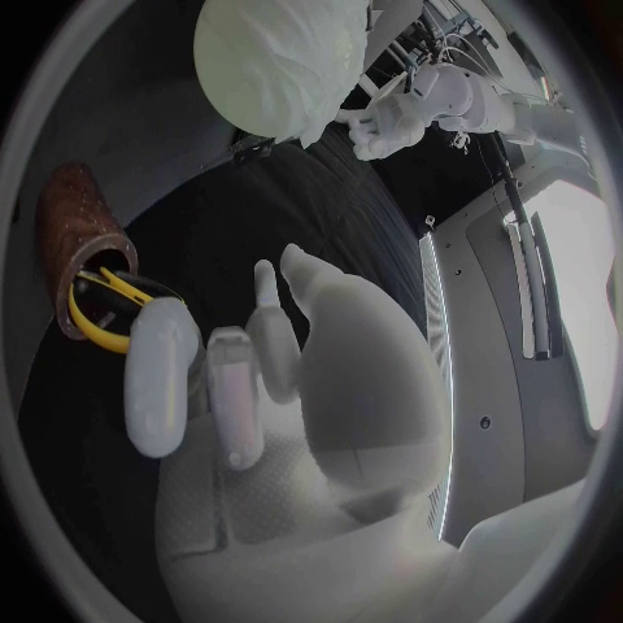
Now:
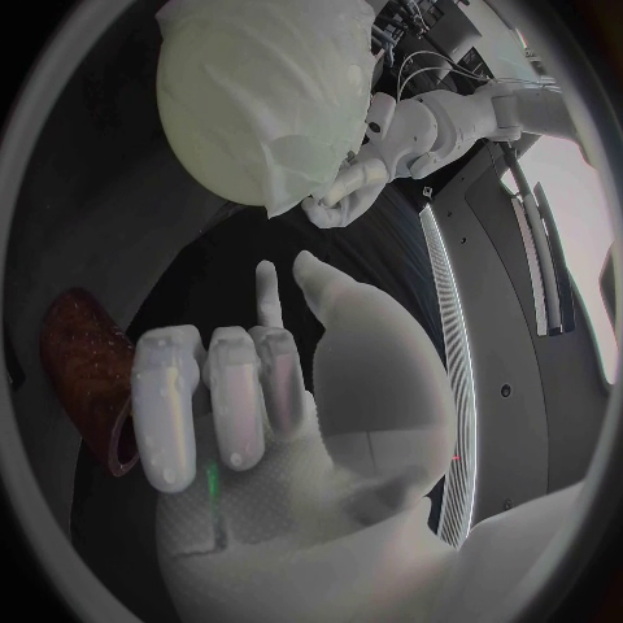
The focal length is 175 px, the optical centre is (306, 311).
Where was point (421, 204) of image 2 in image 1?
[422, 232]
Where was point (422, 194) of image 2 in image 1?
[424, 222]
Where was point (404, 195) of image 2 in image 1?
[407, 219]
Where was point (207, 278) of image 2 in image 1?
[200, 236]
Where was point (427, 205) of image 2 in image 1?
[428, 234]
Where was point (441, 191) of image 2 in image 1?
[444, 223]
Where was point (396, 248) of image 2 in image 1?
[391, 264]
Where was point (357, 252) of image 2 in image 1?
[352, 256]
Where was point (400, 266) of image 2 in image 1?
[392, 282]
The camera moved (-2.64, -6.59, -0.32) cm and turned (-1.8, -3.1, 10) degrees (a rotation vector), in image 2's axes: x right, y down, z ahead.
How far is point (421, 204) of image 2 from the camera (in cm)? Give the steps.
Same point in image 1: (422, 232)
Lens distortion: too large to triangulate
Depth ≈ 209.5 cm
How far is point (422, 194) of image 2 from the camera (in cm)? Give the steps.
Same point in image 1: (424, 222)
Lens distortion: too large to triangulate
Depth ≈ 199.3 cm
